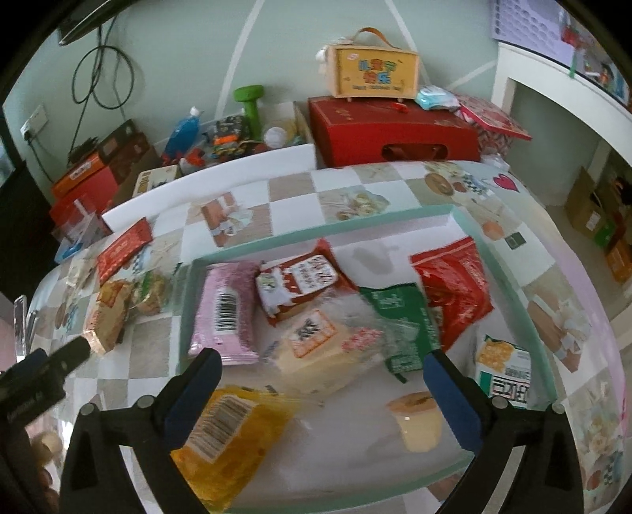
Compared with the green pack at <403, 316>, is the pudding cup at <419, 419> farther from the camera?
no
So is the pink pack at <229, 312> further from the camera than 0.3 m, would you say?
no
I'd like the distance from the camera to the green dumbbell at <253, 105>. Measure in m.
~0.440 m
Judging from the image, how far is the red-white pack at <300, 285> from the yellow bag at <233, 427>? Measure in m.
~0.119 m
How far back from the lens is point <243, 287>? Measure in m.
~0.195 m
In this picture, how far from the camera is the red-white pack at <300, 285>? Measure in m.
~0.196 m
What depth would a depth sensor at the camera report for the mint-rimmed white tray at <498, 274>? Measure in m.
~0.184 m
What's the length of the vector from the pudding cup at <419, 419> to point <305, 416>? Measure in m.
~0.082 m
